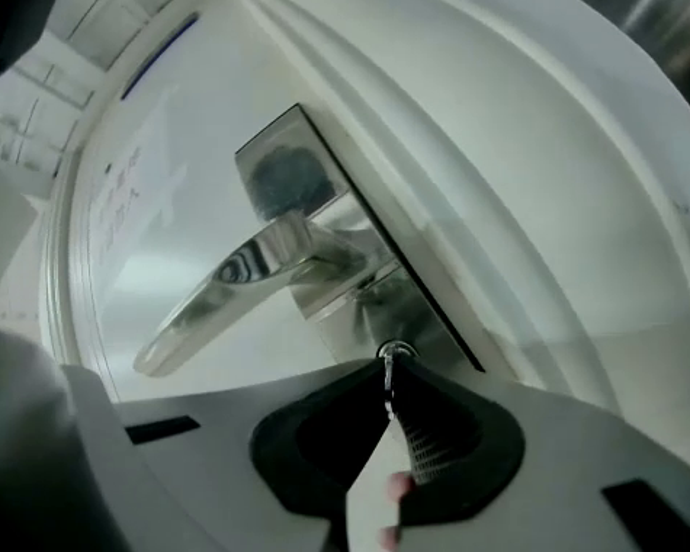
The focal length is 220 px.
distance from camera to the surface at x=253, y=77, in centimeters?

I'd say 22.3 cm.

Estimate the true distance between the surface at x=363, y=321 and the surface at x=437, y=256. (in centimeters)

My estimate is 6.6 cm.

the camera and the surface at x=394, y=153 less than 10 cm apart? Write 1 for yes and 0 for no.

0

